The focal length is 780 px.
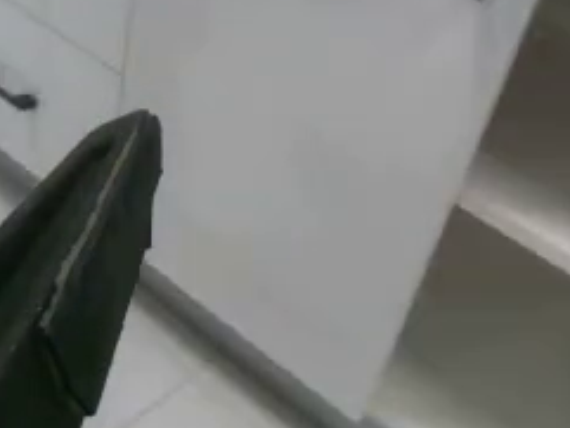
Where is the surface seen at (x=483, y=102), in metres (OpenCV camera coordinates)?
(0.155, -0.087, 0.590)

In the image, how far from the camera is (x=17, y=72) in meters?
0.997

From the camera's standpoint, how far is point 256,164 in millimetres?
784

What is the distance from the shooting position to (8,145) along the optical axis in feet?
3.539

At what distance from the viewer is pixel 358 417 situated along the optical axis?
840mm

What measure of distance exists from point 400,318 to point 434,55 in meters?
0.265

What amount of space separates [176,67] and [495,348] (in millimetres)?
493

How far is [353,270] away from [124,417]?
1.065 ft

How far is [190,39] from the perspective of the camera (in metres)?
0.774

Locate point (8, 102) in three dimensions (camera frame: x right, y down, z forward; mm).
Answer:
(-334, -139, 1006)

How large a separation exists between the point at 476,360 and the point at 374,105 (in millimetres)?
391

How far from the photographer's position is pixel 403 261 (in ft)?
2.330

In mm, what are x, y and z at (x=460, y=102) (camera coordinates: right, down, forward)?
(140, -89, 605)

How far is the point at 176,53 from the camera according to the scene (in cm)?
79.6

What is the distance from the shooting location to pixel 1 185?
1.145 meters

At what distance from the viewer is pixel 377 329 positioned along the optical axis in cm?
76.8
